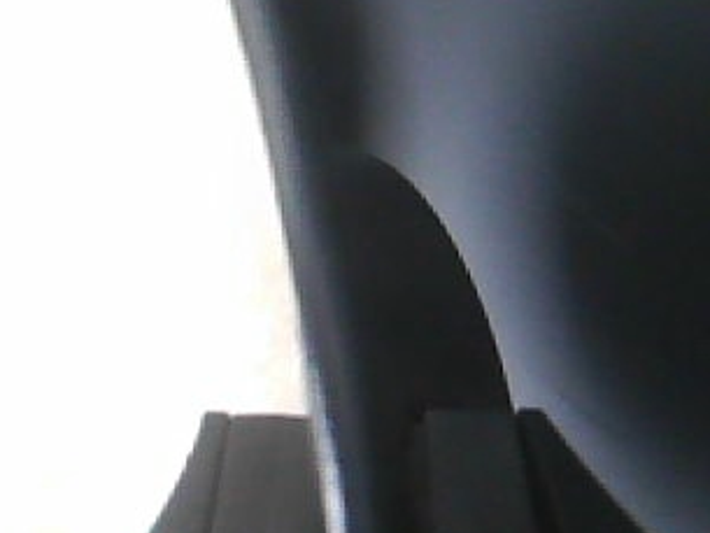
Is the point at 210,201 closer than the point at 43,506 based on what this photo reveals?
Yes

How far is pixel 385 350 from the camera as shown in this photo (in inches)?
4.15

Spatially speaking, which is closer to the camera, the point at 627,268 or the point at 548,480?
the point at 548,480

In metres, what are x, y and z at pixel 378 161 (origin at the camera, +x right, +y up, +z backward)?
(0.003, 0.014, -0.156)

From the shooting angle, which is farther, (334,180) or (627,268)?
(627,268)

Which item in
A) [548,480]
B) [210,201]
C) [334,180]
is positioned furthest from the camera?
[210,201]

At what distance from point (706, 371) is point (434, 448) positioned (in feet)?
0.513

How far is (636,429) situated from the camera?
0.818 ft

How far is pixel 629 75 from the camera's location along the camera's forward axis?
0.792 ft

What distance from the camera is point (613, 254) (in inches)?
9.80

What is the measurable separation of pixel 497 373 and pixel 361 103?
16.8cm

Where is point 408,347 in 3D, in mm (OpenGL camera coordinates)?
(5, -8, -110)

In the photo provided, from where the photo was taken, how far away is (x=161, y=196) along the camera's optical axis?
232 millimetres

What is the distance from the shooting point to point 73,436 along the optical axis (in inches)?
9.92

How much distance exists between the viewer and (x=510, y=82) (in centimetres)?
25.9

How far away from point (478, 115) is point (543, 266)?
0.126 ft

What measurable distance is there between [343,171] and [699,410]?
0.146 m

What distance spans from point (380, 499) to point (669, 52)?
16.9 centimetres

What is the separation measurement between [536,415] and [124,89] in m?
0.140

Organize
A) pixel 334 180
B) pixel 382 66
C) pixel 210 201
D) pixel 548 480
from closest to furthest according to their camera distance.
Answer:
pixel 548 480 < pixel 334 180 < pixel 210 201 < pixel 382 66

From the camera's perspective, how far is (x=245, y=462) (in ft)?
0.324

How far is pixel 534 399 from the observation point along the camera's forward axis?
265 mm

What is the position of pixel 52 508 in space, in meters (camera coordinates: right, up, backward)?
(-0.064, -0.051, -0.253)
